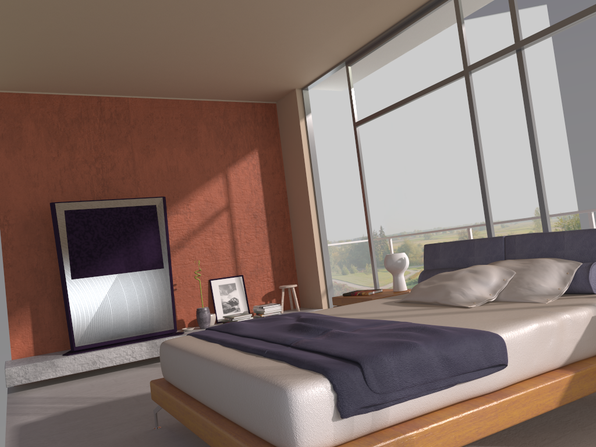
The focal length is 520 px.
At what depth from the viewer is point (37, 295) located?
557 cm

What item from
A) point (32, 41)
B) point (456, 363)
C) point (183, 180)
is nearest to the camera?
point (456, 363)

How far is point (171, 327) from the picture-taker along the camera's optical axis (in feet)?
18.8

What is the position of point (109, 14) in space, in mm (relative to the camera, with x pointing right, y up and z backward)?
(-1562, 1726, -4270)

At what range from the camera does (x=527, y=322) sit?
2420 mm

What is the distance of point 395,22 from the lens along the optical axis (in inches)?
201

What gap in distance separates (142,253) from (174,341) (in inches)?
108

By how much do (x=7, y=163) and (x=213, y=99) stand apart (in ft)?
8.42

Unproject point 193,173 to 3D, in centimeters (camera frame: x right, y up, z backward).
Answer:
(-133, 64, -657)

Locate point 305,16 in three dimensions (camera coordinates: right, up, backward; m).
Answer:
(0.07, 1.90, -4.74)

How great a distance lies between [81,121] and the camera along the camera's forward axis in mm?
5981

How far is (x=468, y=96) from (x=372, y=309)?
6.99 feet

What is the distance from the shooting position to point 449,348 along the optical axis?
2094mm

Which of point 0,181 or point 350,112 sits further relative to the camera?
point 350,112

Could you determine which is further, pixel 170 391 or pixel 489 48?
pixel 489 48

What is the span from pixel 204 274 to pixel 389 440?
487 cm

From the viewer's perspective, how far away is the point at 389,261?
458 centimetres

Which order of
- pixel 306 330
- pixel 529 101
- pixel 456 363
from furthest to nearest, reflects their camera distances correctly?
pixel 529 101
pixel 306 330
pixel 456 363

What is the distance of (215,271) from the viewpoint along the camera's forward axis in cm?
656

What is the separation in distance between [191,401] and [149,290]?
3.18 metres

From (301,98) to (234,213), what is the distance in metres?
1.75

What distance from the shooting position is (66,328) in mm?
5670

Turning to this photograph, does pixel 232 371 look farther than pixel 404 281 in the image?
No
